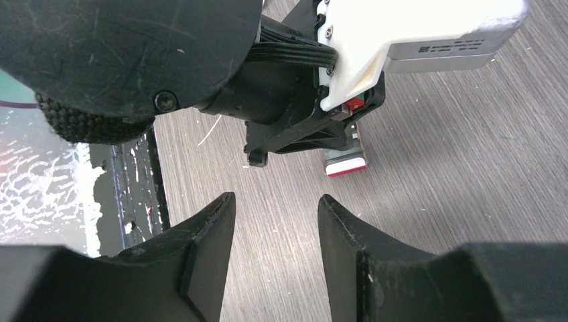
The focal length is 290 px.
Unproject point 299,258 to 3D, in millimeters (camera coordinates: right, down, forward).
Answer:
(19, 93, 285)

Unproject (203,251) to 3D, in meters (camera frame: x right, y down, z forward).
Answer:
(-0.023, 0.026, 0.088)

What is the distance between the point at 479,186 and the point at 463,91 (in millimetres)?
86

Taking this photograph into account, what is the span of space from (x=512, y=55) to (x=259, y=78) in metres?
0.248

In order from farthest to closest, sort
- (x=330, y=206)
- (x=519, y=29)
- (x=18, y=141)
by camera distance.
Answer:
(x=18, y=141) > (x=519, y=29) > (x=330, y=206)

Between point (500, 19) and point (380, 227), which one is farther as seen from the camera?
point (380, 227)

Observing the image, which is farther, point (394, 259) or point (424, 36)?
point (424, 36)

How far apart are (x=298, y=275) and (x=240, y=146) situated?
15.3cm

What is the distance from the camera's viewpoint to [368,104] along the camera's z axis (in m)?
0.136

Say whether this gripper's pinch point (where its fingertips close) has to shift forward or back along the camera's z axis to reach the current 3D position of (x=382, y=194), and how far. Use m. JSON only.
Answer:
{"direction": "forward", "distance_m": 0.119}

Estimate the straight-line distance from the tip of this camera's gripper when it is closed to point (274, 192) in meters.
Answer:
0.160

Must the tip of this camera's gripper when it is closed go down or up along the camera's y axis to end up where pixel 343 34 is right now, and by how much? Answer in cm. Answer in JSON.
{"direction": "up", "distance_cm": 7.3}

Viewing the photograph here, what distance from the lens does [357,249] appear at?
3.01 inches

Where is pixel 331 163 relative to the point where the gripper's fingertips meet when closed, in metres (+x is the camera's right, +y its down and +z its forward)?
(0.054, -0.019, 0.137)

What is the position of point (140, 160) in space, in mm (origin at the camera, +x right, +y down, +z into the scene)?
(-187, -5, 387)

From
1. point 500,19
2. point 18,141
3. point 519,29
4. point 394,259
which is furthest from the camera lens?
point 18,141

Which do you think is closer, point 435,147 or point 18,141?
point 435,147

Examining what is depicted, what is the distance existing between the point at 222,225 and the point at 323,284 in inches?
7.47

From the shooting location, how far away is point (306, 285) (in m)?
0.278

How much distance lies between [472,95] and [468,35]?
0.202 meters

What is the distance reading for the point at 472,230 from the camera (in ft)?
0.779

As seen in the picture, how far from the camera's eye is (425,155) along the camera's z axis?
0.859 ft

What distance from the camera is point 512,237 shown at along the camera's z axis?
0.227 meters

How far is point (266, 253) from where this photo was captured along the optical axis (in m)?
0.298

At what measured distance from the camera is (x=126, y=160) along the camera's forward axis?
1.299 feet

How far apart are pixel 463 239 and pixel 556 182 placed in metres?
0.081

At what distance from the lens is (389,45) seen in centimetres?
9.8
